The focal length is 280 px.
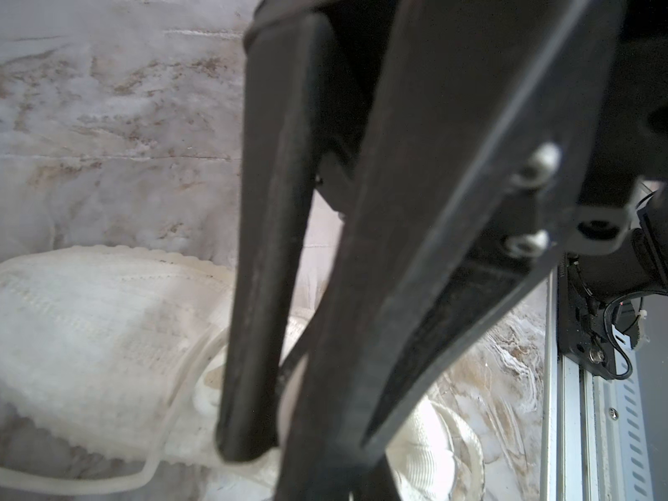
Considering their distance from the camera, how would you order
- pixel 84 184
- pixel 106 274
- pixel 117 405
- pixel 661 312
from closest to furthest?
pixel 117 405 < pixel 106 274 < pixel 84 184 < pixel 661 312

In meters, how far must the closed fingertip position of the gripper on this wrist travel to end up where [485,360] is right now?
0.19

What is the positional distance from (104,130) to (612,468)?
47.5cm

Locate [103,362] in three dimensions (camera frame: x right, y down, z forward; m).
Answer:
(-0.091, 0.042, 0.116)

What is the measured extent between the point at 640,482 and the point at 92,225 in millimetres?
478

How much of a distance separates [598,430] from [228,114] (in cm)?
41.9

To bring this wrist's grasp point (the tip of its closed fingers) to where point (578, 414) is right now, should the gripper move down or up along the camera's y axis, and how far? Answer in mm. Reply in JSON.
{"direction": "down", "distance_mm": 88}

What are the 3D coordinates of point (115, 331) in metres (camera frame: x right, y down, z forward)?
(-0.090, 0.032, 0.121)

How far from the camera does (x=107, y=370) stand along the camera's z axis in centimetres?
11.6

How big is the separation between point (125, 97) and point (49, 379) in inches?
7.01

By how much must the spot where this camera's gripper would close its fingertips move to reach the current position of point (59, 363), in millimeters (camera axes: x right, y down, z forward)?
(-112, -12, 21)

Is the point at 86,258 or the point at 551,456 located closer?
the point at 86,258

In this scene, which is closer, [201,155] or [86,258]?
[86,258]

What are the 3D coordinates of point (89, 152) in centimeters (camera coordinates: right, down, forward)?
(-15.0, -5.7, 18.6)

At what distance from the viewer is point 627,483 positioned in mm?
230

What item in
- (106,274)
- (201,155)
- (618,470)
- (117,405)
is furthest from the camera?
(618,470)

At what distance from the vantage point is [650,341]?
323mm

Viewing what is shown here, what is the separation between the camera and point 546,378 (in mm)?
245

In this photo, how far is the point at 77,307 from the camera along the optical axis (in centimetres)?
12.4

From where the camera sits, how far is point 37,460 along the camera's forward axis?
0.13 meters

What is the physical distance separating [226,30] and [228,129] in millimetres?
109

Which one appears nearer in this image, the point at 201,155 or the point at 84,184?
the point at 84,184

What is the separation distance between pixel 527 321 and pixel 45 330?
0.34 m

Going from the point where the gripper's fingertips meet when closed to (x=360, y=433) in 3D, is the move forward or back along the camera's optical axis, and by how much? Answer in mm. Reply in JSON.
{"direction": "back", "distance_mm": 54}

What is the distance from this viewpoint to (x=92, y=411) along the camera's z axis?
111 millimetres

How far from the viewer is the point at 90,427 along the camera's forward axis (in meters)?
0.11

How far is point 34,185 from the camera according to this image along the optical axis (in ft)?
0.55
